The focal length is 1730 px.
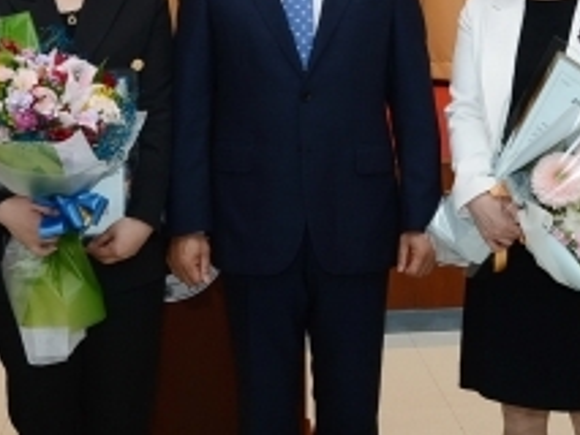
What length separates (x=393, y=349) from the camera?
577 cm

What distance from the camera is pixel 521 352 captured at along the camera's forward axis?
3.00m

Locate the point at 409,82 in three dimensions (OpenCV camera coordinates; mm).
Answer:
(209, -234, 3001)

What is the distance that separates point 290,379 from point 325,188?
0.37 meters

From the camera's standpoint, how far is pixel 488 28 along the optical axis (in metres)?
3.00

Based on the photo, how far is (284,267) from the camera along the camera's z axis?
297 centimetres

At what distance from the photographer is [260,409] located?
3076mm

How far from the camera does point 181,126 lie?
297 cm

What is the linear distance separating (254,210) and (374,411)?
44cm

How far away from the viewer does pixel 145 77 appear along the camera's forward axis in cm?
294

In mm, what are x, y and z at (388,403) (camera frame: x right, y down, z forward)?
(287, 543, 5035)

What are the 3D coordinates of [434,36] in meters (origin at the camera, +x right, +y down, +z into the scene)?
(0.66, -0.82, 7.85)

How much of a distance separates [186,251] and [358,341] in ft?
1.12

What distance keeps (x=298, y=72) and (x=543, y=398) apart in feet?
2.31

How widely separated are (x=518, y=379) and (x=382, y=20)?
2.19ft

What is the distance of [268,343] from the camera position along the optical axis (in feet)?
9.99

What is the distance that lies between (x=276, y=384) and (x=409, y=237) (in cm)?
35

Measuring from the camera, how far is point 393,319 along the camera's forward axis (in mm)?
6075
